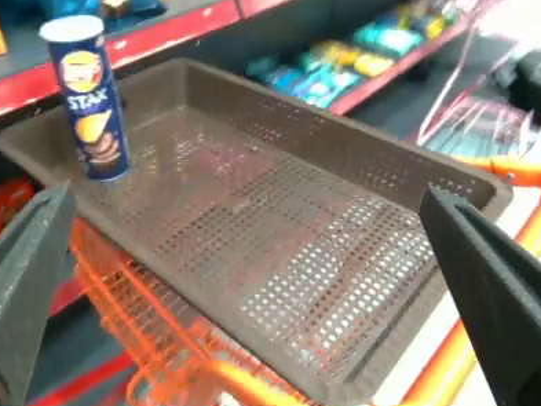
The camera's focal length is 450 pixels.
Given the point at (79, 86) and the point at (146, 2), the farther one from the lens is the point at (146, 2).
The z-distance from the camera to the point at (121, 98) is 69 cm.
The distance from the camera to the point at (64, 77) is 52 cm.
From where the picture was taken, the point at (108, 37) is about 65 cm away.
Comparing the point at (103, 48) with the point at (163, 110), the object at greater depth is the point at (163, 110).
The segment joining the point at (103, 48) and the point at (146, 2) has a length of 22 cm.
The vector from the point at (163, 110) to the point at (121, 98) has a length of 8 cm.
